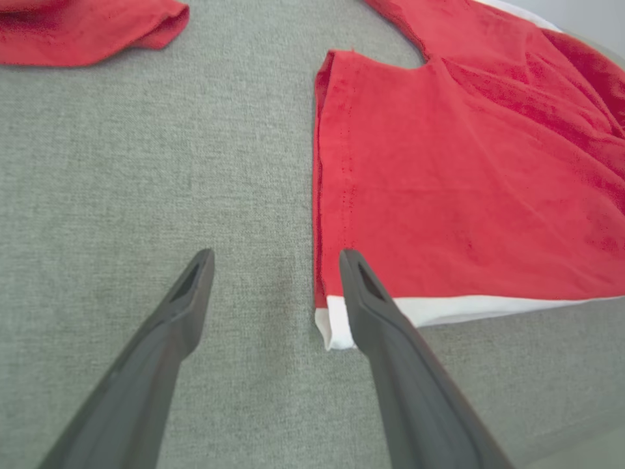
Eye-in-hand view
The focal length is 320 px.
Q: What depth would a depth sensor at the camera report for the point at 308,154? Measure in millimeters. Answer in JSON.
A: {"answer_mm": 156}
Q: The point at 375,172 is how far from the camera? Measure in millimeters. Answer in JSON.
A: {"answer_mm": 166}
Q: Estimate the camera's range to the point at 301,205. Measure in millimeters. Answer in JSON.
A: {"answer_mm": 146}
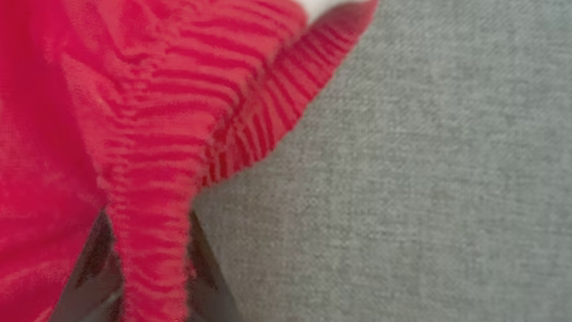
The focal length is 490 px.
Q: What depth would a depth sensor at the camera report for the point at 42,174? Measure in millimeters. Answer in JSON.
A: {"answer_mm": 84}
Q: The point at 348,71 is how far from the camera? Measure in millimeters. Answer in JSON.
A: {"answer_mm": 102}
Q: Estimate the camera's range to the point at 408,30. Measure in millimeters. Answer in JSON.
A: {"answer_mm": 106}
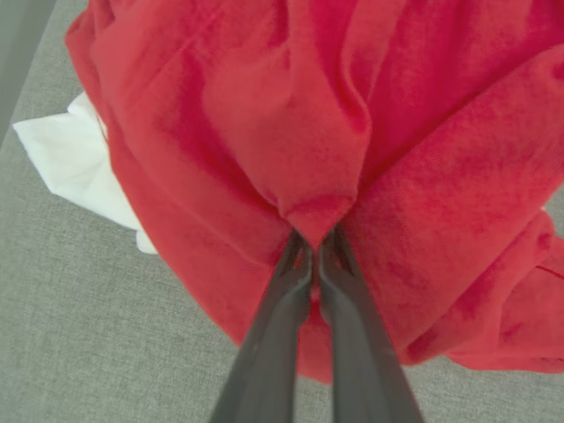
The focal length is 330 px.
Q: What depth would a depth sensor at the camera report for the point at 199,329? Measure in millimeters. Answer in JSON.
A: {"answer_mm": 150}
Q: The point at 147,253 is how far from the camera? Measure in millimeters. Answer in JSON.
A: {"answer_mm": 155}
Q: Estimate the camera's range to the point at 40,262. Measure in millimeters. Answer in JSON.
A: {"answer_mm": 166}
